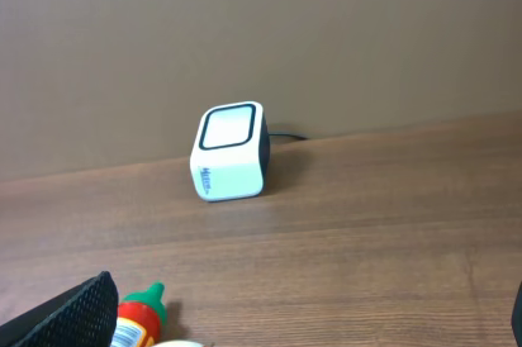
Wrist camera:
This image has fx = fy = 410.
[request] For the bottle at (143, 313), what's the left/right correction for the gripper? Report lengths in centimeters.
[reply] That's 13.2 centimeters to the left.
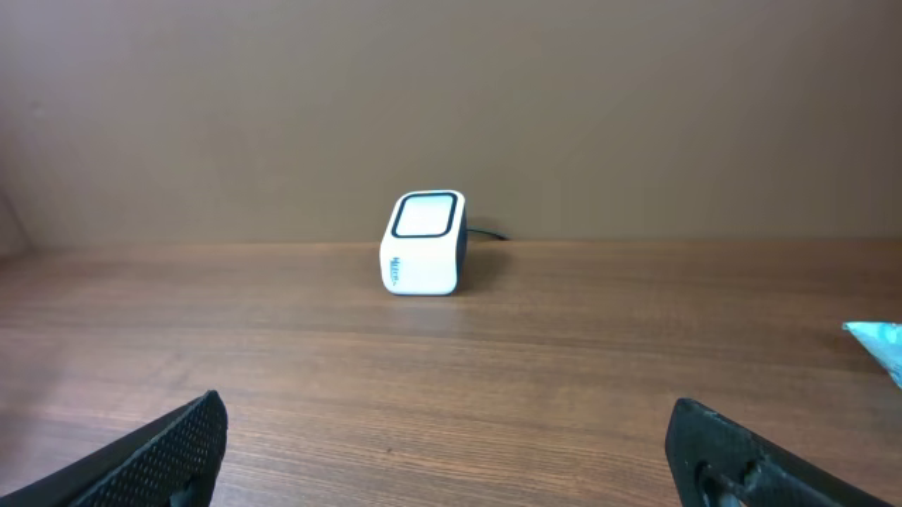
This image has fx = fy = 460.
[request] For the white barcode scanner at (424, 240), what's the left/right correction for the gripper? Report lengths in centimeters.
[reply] That's 2.7 centimeters to the left.
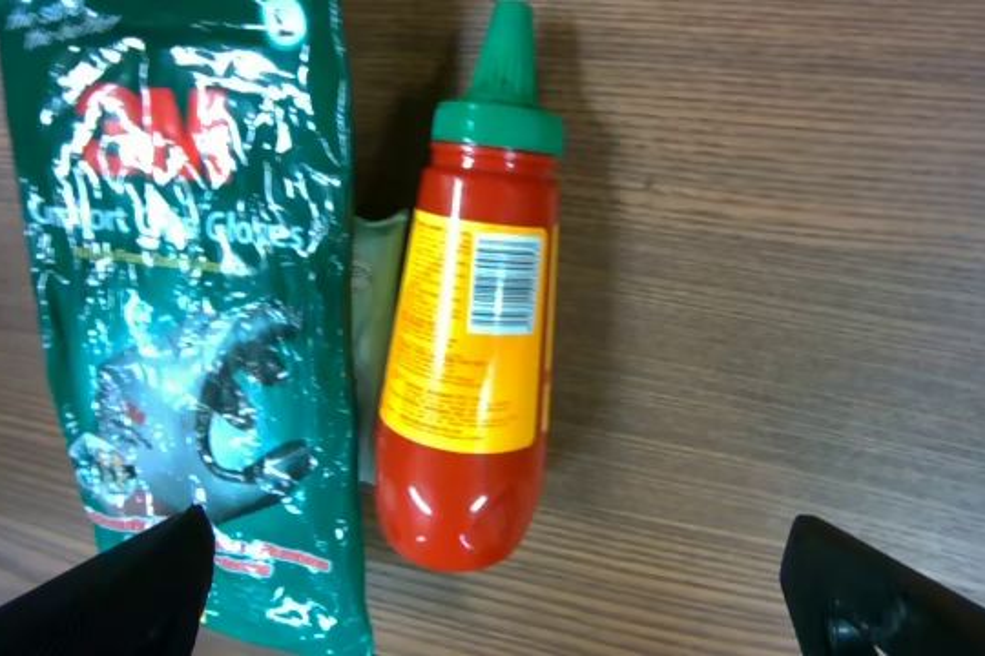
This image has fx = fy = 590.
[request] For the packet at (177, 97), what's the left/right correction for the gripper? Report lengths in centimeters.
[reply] That's 10.4 centimeters to the left.
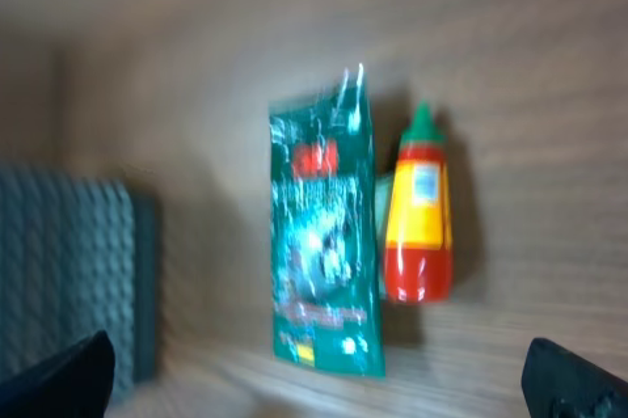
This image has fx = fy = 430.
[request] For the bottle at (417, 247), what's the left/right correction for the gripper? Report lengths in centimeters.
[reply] That's 8.3 centimeters to the right.
